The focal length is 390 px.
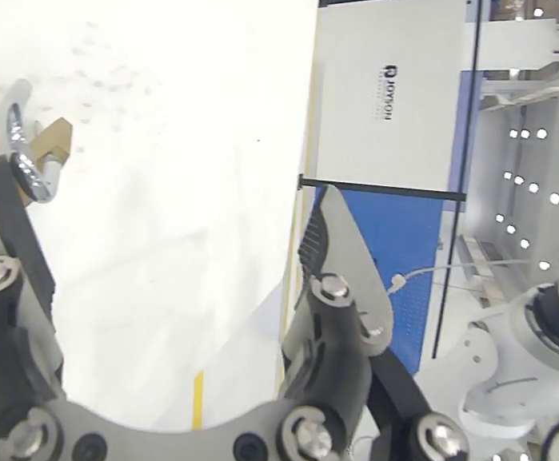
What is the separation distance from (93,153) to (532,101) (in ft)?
24.73

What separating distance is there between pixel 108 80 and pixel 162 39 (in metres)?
0.07

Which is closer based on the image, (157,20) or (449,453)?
(449,453)

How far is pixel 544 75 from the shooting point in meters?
6.22

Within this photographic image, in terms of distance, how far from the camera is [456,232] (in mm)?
3175

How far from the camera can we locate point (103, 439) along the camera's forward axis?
0.06m

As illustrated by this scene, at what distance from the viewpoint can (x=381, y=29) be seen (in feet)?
9.46

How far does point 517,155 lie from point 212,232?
23.859 ft

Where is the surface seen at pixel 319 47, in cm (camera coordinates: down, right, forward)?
(-144.2, 32.8, 304.5)

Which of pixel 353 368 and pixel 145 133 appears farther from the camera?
pixel 145 133

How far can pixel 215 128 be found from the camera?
0.37 m

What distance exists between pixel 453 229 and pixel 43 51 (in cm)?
330.0

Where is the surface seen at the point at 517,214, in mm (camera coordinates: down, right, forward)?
(-271, 3592, 6785)

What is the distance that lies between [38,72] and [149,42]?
3.98 inches

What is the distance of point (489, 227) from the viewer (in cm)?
696.2

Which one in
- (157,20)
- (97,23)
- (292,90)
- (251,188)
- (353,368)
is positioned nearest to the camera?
(353,368)

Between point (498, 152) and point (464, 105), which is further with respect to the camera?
point (498, 152)

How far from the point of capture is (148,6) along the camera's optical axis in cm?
23.7

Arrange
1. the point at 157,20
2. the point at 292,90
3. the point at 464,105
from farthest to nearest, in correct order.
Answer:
the point at 464,105 → the point at 292,90 → the point at 157,20

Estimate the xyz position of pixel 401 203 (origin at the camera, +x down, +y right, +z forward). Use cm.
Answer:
(-21.6, 90.8, 320.2)

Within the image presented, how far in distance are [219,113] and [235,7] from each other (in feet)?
0.36

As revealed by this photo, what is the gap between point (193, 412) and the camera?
88.11 inches

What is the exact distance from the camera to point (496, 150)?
6.68m
